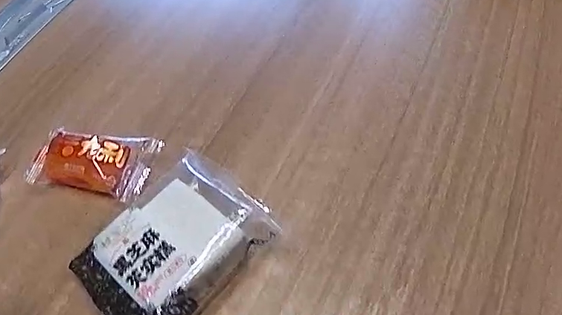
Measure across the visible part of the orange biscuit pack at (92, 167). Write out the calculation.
Real span ≈ 3.2 cm
Edge pixels: (88, 190), (100, 134)
Span in pixels = √((100 - 88)² + (190 - 134)²) = 57 px
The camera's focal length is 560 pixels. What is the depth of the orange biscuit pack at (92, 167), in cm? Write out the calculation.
Depth = focal length · real span / span in pixels = 560 · 3.2 / 57 = 31.4 cm
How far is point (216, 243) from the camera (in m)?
0.240
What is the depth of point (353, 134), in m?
0.292
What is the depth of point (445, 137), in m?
0.279
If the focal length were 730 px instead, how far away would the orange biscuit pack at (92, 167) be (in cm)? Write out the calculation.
Depth = focal length · real span / span in pixels = 730 · 3.2 / 57 = 41.0 cm
